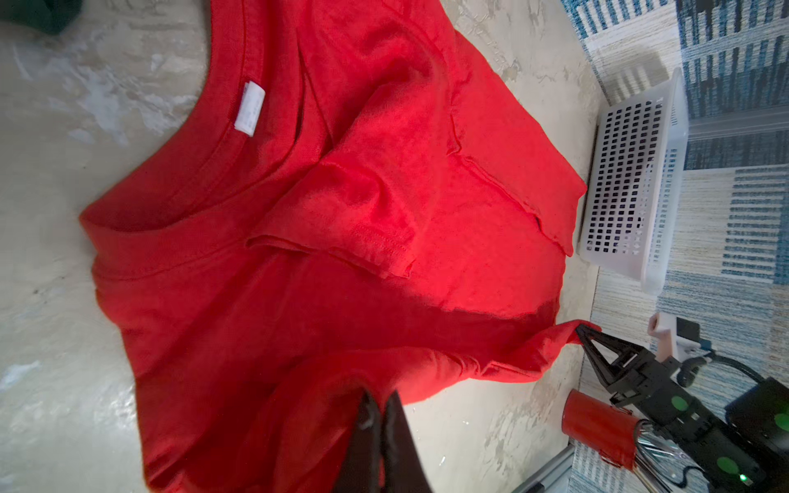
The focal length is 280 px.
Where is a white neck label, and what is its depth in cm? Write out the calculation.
Position in the image: (250, 109)
Endpoints: (243, 132), (256, 84)
Size in the image = sqrt((256 - 243)^2 + (132 - 84)^2) = 50 px
Actual size ≈ 2.6 cm
Depth = focal length * actual size / size in the image = 280 * 2.6 / 50 = 14.6 cm
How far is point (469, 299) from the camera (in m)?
0.32
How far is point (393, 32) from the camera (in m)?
0.20
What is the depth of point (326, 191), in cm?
16.8
